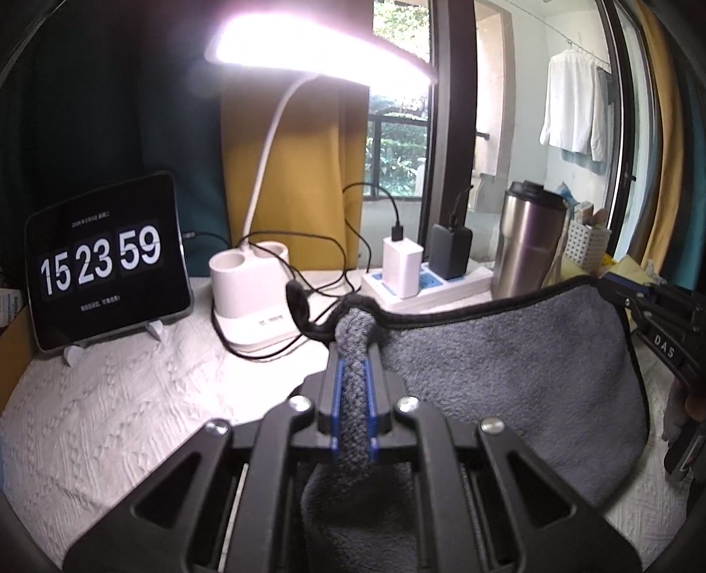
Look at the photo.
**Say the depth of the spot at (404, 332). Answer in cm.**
Depth: 14.1cm.

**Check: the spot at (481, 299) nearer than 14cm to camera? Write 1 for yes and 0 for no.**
0

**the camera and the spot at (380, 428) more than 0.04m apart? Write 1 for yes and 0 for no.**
1

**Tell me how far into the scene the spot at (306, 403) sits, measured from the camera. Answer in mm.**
Somewhere near 79mm.

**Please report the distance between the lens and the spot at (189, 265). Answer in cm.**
Estimated at 33.3cm.

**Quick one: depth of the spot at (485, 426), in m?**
Maybe 0.065m.

